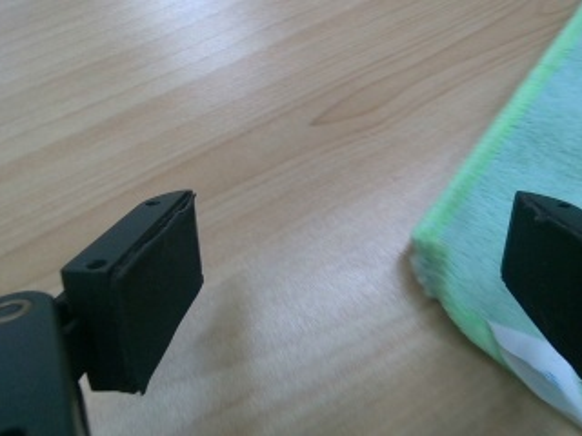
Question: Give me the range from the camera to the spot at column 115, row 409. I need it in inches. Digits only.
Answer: 4.4

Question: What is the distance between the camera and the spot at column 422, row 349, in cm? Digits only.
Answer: 11.3

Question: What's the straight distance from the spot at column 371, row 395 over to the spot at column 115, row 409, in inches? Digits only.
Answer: 2.8

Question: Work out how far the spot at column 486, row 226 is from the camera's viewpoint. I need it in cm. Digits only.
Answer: 12.1

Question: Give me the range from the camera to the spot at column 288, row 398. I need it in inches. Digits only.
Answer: 4.3

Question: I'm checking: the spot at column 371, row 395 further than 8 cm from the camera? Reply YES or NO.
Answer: YES

